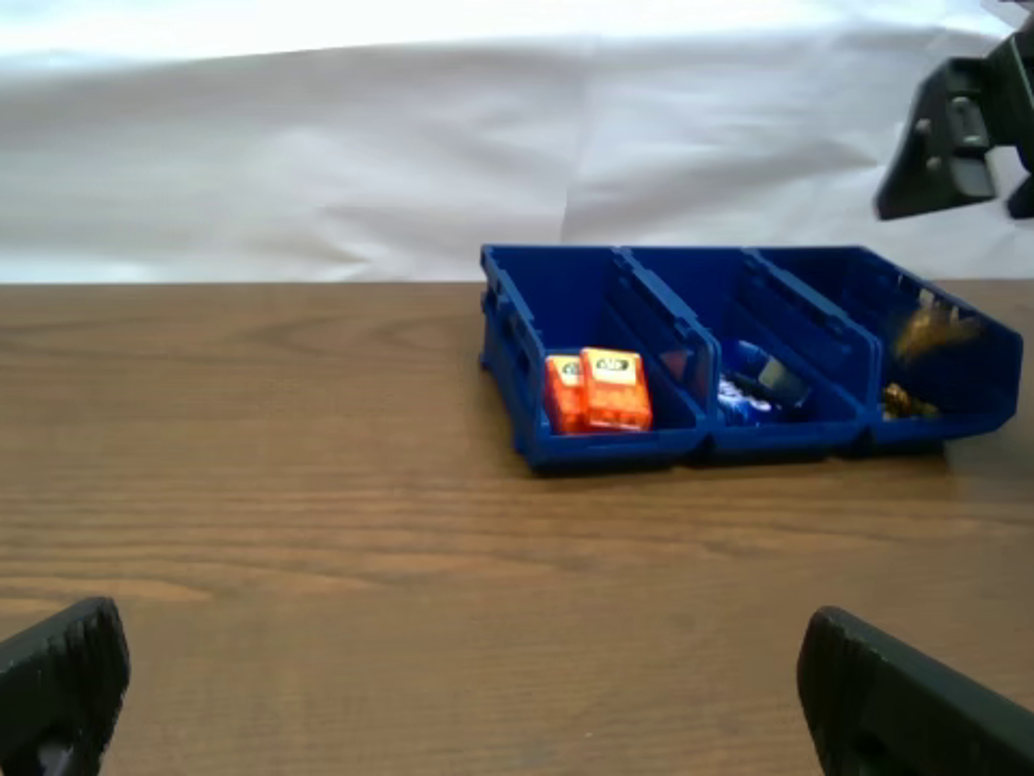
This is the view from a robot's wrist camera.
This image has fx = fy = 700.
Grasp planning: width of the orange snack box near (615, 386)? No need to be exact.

4 centimetres

